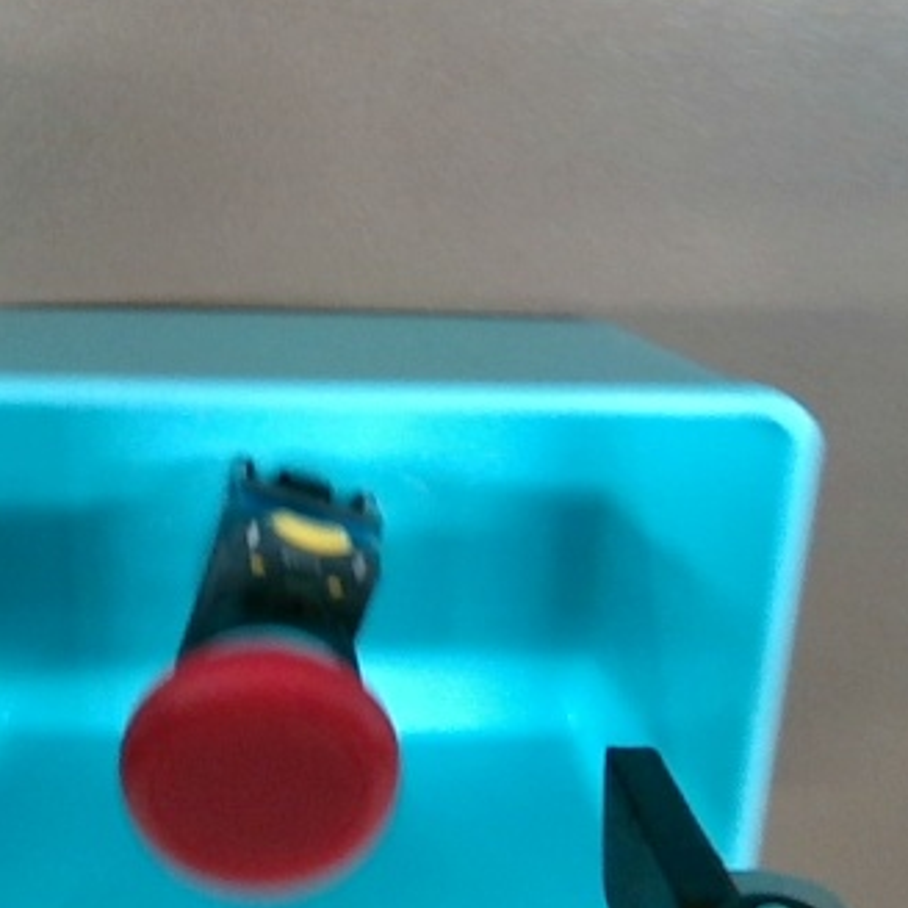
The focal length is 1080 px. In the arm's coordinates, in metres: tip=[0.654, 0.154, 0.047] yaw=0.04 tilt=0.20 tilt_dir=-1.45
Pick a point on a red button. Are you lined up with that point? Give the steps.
Red button: pixel (264, 751)
Spot straight below the gripper: (292, 777)
Offset right in the picture ≈ -0.002 m
Offset up in the picture ≈ 0.018 m
Picture right, in the arm's axes = (cos(yaw), sin(yaw)) = (cos(0.04), sin(0.04)) = (0.999, 0.040)
Picture up, in the arm's axes = (-sin(yaw), cos(yaw)) = (-0.040, 0.999)
Move = offset right × picture right + offset up × picture up = -0.002 × (0.999, 0.040) + 0.018 × (-0.040, 0.999) = (-0.003, 0.018) m
Goal = tip + move = (0.654, 0.154) + (-0.003, 0.018) = (0.651, 0.172) m
Distance to move = √((-0.003)² + 0.018²) = 0.018 m
Lined up (within 0.02 m)? 0.018 < 0.02, so yes
